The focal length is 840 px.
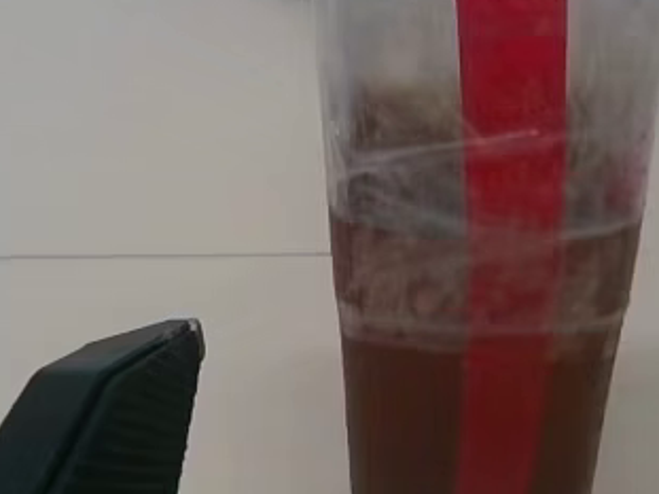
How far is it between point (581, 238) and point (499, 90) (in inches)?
0.96

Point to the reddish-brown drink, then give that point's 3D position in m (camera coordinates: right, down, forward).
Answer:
(482,467), at (0.024, 0.035, 0.131)

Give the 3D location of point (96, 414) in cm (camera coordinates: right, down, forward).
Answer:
(-2.0, 1.4, 7.4)

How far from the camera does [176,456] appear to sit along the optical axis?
0.305 ft

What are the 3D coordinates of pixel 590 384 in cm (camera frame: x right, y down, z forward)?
(4.0, 2.1, 12.5)

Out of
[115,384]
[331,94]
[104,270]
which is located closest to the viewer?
[115,384]

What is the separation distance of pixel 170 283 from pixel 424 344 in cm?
16.1

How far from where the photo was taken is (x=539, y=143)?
0.348 ft

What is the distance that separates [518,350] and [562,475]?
0.091 feet

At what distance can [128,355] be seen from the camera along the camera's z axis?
0.277 ft

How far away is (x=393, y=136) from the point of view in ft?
0.356

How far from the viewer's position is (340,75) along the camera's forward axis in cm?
10.8

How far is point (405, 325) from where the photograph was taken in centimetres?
12.1

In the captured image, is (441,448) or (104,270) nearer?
(441,448)

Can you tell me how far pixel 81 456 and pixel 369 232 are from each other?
0.056 m

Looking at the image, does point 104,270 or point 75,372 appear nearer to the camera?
point 75,372

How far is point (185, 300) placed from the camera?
0.862 ft

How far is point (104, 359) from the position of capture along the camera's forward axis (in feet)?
0.270
